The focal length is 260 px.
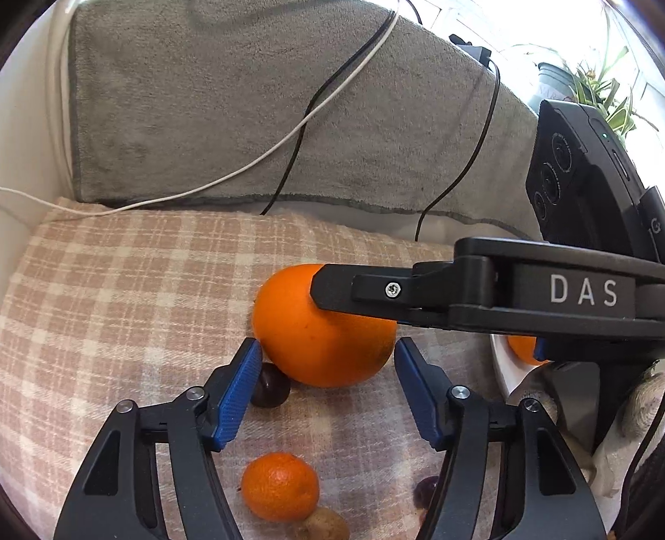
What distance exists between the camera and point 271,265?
0.184m

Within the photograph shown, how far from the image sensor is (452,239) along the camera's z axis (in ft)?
1.026

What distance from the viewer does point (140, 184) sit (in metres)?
0.179

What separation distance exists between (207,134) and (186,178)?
4.7 cm

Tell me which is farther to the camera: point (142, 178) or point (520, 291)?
point (142, 178)

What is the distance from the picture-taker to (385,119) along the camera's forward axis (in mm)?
181

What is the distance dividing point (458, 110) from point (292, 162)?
0.152 m

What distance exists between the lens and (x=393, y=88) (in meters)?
0.159

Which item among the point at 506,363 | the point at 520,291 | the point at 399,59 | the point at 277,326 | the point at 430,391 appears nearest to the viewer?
the point at 520,291

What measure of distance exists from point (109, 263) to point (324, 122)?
19.4 cm

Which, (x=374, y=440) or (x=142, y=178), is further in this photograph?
(x=142, y=178)

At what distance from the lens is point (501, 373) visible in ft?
0.489

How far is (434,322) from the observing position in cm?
7.0

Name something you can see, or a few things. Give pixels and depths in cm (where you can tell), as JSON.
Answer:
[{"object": "small mandarin", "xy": [280, 486], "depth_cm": 7.9}, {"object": "grey towel-covered cushion", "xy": [251, 100], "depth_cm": 15.1}, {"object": "checked cloth", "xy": [124, 297], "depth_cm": 12.8}, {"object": "large orange", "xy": [322, 332], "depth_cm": 10.6}, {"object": "brownish fruit", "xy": [326, 528]}, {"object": "potted plant", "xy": [595, 83]}]

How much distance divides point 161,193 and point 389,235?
0.233 metres

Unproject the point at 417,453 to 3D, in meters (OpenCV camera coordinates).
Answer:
(0.056, 0.119, 0.130)

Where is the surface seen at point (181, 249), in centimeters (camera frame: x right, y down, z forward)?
(-11.0, -1.5, 16.6)

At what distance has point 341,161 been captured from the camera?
0.681 ft
